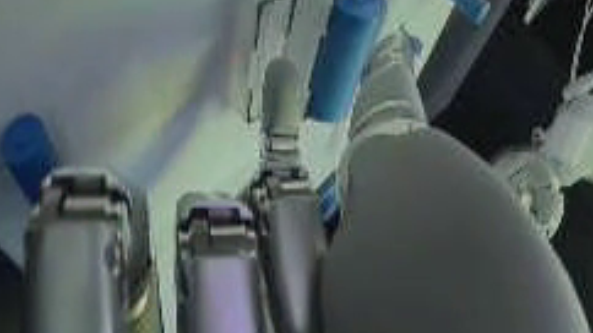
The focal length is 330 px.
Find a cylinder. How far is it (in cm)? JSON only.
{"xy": [344, 52], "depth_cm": 14.5}
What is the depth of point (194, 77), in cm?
12.4
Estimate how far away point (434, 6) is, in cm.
27.2
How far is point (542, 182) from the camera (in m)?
0.363
